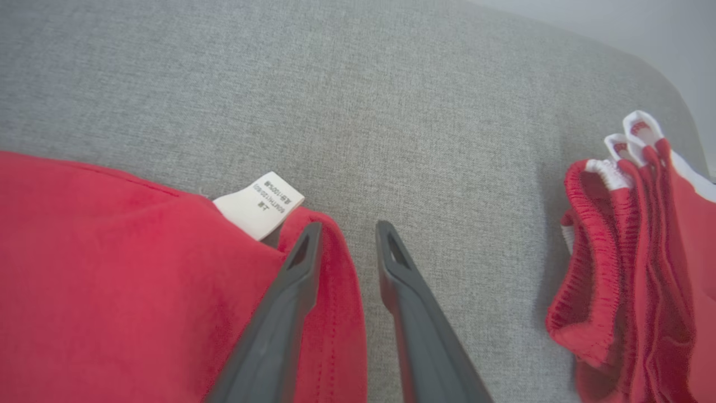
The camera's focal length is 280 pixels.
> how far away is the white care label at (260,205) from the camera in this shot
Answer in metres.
Roughly 0.122 metres
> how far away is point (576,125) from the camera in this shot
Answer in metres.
Roughly 0.182 metres
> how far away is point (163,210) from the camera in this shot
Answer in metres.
Roughly 0.119 metres
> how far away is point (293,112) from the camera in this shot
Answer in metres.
Roughly 0.142 metres
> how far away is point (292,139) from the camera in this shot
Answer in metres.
Roughly 0.137 metres
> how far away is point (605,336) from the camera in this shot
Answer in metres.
Roughly 0.115 metres
